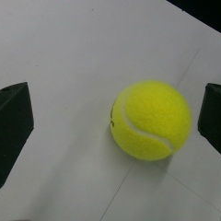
Query: In this picture, how far from the camera is the ball @ column 150, row 120 (millimeters)? A rough figure will do. Answer in JSON.
Result: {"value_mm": 142}
Query: How far away from the viewer does pixel column 142, row 145 sit (millimeters)? A rough figure will do. Answer in JSON.
Result: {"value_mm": 147}
Query: Which has more distance from the camera: pixel column 155, row 40 or pixel column 119, row 103? Answer in JSON.
Result: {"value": "pixel column 155, row 40"}
Query: I'd like to know which is nearer the camera: pixel column 109, row 9 or pixel column 13, row 38. Answer in JSON.
Result: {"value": "pixel column 13, row 38"}
Query: Which is closer to where the photo was taken from, pixel column 63, row 19 or pixel column 117, row 142? Answer in JSON.
Result: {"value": "pixel column 117, row 142"}
